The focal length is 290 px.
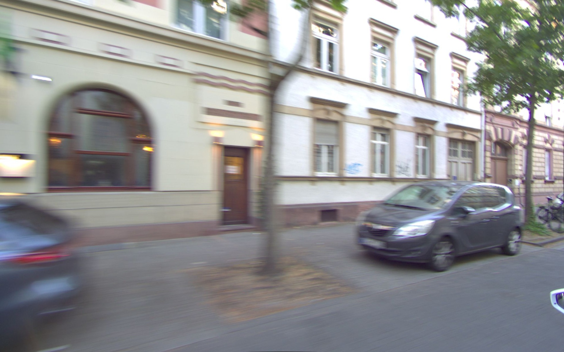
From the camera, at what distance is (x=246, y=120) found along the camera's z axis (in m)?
8.28

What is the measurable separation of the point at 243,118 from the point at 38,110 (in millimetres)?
4535

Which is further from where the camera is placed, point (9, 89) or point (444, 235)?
point (9, 89)

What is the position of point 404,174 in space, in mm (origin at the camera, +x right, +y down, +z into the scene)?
(5024, -145, 12025)

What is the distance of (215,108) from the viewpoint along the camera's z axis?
7819 millimetres

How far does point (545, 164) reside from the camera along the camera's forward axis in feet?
65.7

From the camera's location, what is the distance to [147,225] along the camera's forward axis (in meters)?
6.91

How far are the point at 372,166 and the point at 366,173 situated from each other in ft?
4.20

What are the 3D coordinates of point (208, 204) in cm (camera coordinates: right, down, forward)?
(-200, 69, 769)

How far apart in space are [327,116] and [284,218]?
3692mm

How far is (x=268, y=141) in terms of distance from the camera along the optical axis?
4.37 meters

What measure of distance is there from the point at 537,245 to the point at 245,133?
801cm

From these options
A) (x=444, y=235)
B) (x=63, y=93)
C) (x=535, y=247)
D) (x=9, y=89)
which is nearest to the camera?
(x=444, y=235)

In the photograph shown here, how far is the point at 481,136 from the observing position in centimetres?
1508

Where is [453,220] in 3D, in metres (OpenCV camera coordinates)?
(3.12, 0.75, 5.31)

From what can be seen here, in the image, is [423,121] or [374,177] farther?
[423,121]

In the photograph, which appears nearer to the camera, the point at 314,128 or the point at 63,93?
the point at 63,93

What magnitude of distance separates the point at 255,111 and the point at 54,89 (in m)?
4.64

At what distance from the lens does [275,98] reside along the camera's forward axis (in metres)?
4.31

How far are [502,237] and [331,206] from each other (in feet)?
15.7

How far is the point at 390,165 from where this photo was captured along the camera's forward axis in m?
11.6

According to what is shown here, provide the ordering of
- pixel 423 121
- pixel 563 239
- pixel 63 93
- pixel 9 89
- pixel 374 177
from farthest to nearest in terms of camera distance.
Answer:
pixel 423 121 > pixel 374 177 > pixel 563 239 > pixel 63 93 > pixel 9 89

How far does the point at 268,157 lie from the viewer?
14.4 feet
